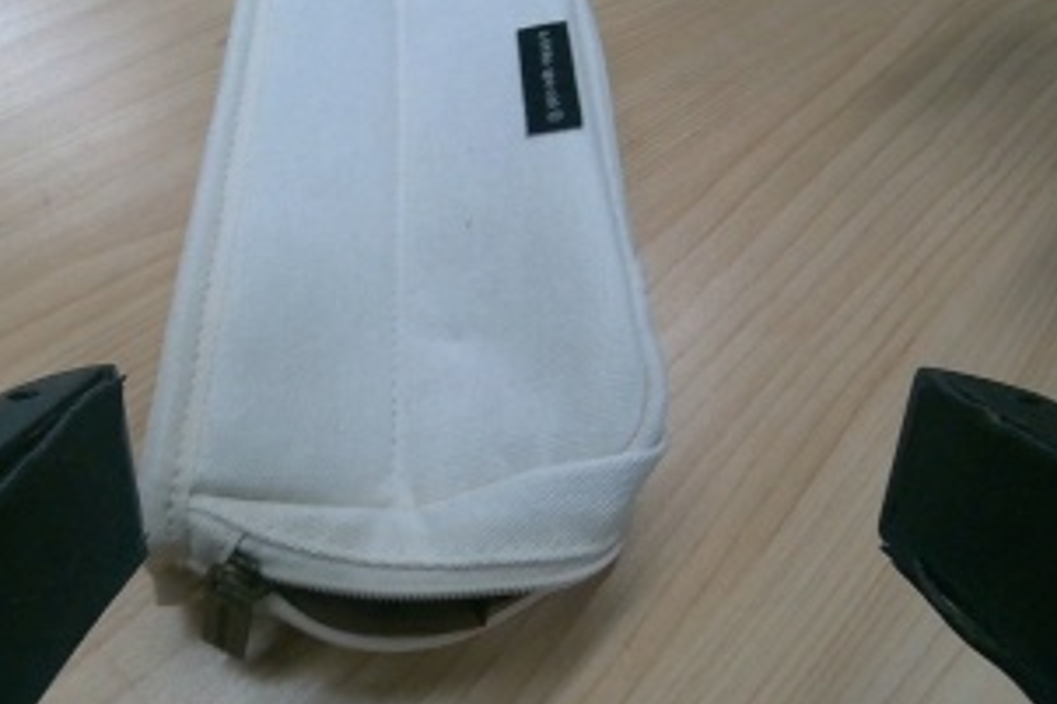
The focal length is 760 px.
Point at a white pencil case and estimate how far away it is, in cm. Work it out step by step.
Location: (404, 453)
Endpoints: (173, 316), (645, 316)
Apparent size = 645 - 173 = 472 px
True size ≈ 9.2 cm
Depth = focal length * true size / apparent size = 760 * 9.2 / 472 = 14.8 cm
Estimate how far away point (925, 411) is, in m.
0.082
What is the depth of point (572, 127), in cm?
16.7
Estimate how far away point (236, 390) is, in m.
0.139
